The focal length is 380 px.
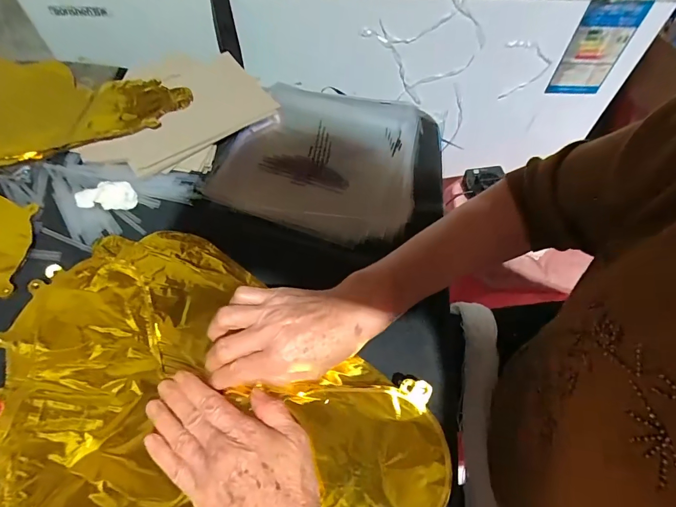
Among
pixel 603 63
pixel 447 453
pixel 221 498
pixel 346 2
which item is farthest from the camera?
pixel 603 63

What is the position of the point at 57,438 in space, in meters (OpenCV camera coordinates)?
(-0.246, 0.163, 0.335)

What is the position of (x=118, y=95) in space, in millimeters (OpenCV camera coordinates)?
(-306, -221, 533)

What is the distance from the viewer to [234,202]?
1.501 ft

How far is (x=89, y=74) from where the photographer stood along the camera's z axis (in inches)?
23.33

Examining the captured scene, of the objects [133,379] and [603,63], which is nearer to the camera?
[133,379]

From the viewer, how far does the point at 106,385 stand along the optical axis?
0.36m

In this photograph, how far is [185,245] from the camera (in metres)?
0.44

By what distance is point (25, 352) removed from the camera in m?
0.37

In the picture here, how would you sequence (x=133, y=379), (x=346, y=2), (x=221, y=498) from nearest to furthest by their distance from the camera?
(x=221, y=498) < (x=133, y=379) < (x=346, y=2)

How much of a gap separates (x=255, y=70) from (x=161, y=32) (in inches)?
6.41

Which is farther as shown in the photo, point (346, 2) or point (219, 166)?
point (346, 2)

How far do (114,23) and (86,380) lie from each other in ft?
1.93

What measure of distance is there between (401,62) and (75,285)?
0.60 metres

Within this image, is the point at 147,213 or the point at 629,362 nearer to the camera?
the point at 629,362

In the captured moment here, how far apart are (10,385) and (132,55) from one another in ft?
1.91

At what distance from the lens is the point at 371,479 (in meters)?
0.32

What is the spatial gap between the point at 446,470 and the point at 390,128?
1.332 ft

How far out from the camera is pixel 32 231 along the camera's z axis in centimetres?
43.9

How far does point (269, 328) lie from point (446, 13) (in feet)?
1.89

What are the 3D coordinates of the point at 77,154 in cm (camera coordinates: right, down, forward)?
(-33.4, -12.7, 49.1)

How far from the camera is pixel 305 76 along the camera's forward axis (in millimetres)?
711

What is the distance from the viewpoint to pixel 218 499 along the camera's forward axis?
0.29m
